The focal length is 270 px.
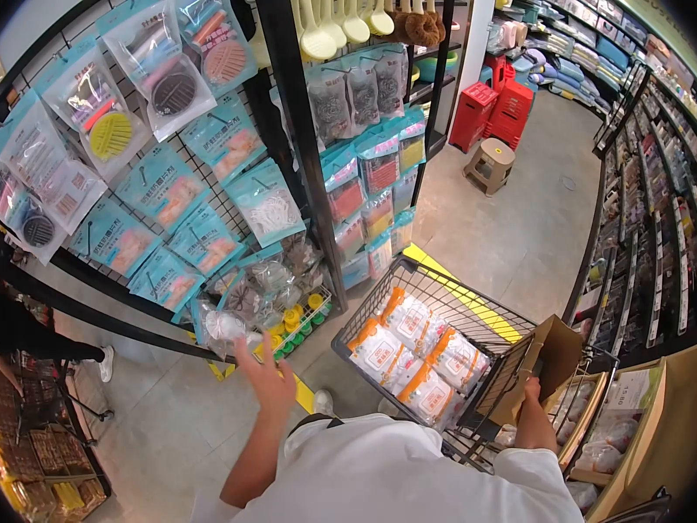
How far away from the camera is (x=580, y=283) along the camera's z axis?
52.53 inches

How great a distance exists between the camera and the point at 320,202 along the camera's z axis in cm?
62.4

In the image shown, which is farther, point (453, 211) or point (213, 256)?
point (453, 211)

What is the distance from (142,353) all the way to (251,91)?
1.72 metres

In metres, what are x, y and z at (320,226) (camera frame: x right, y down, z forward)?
(-0.078, -0.097, 0.730)

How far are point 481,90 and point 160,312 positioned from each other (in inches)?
88.78

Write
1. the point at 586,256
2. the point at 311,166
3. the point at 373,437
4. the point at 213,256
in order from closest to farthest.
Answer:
the point at 373,437 → the point at 311,166 → the point at 213,256 → the point at 586,256

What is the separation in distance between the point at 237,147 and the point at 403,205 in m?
0.77

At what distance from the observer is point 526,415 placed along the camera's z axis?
41.6cm

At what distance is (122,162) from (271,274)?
0.49 metres

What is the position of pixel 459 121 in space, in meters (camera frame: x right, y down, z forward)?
(0.856, -1.064, 1.713)

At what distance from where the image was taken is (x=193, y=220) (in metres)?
0.48

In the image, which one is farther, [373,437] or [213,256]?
[213,256]

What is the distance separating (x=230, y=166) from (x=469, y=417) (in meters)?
0.90

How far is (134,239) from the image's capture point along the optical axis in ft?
1.26

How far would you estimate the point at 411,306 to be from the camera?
3.087 feet

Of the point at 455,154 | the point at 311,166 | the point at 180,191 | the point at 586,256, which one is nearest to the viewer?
the point at 180,191

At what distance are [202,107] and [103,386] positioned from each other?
2007 mm

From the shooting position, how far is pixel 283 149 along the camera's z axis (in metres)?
0.54

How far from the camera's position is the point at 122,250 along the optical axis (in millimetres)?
372

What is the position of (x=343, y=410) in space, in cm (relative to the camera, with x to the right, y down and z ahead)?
(-2.3, 76.0, 121.4)

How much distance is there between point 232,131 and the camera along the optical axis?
0.42 metres
